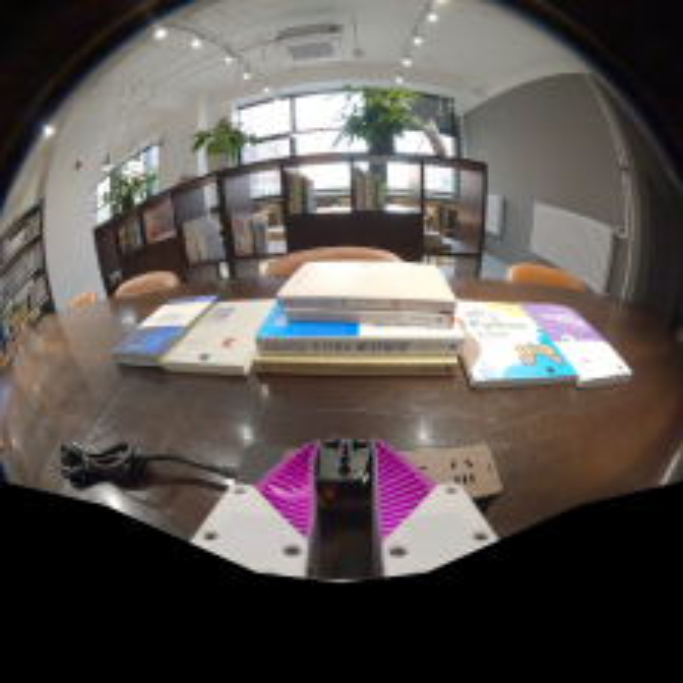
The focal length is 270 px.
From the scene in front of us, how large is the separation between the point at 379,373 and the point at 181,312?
0.420 metres

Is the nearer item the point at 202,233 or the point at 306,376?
the point at 306,376

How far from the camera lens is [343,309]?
0.348 meters

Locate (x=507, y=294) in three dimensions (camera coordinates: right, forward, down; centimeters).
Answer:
(41.5, 56.9, -11.7)

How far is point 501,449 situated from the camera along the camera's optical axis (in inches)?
8.75

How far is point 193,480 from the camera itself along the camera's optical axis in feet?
0.676

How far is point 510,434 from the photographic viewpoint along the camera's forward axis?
0.237m

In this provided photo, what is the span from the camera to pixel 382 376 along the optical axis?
33.9 cm

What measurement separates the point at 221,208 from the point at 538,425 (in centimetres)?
175.4

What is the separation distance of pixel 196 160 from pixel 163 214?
452.6 cm

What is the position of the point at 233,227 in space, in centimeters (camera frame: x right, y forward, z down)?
(-68.6, 147.5, -71.6)

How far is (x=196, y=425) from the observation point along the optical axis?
0.889ft

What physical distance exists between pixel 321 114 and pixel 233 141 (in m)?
4.682

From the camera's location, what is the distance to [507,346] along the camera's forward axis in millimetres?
358

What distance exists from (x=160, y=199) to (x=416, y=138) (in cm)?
515.1

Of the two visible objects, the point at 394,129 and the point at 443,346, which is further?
the point at 394,129

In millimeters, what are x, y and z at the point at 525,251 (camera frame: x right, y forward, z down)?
(2732, 3092, -1326)

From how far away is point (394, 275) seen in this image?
39.5 centimetres

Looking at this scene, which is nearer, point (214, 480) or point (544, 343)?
point (214, 480)

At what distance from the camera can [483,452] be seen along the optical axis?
19.2 cm

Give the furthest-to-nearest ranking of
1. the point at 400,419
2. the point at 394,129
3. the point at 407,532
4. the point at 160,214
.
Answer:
the point at 160,214, the point at 394,129, the point at 400,419, the point at 407,532

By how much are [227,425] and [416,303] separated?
0.272 m

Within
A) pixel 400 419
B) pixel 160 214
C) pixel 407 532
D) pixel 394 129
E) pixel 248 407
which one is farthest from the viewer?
pixel 160 214
